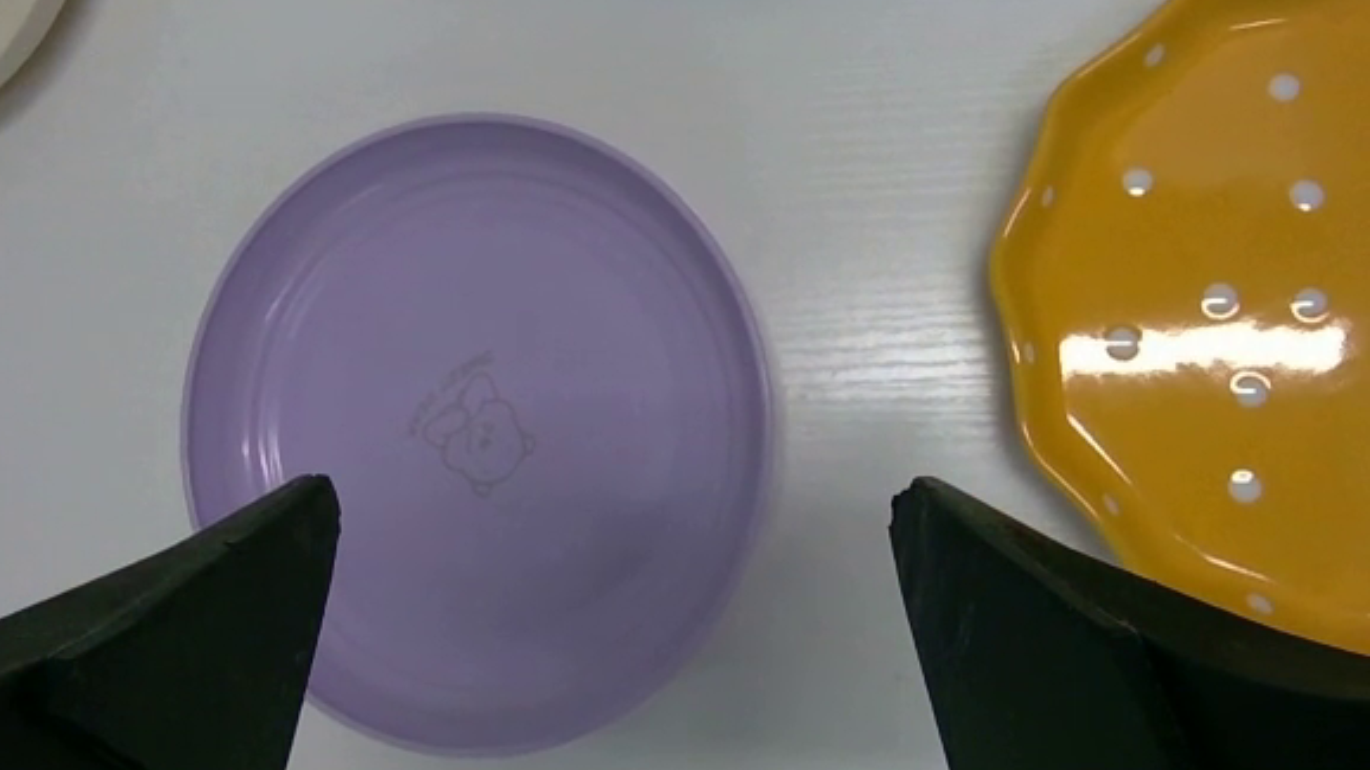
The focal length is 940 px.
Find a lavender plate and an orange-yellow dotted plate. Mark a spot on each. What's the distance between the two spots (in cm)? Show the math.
Lavender plate: pixel (482, 325), depth ≈ 31.0 cm
Orange-yellow dotted plate: pixel (1183, 254), depth ≈ 25.3 cm
Difference in the image plane ≈ 20.1 cm
Depth difference = 31.0 - 25.3 = 5.7 cm
Straight-line distance = √(difference in the image plane² + depth difference²) = √(20.1² + 5.7²) = 20.9 cm
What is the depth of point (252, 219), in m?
0.341
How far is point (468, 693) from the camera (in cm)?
30.1
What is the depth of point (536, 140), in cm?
29.3
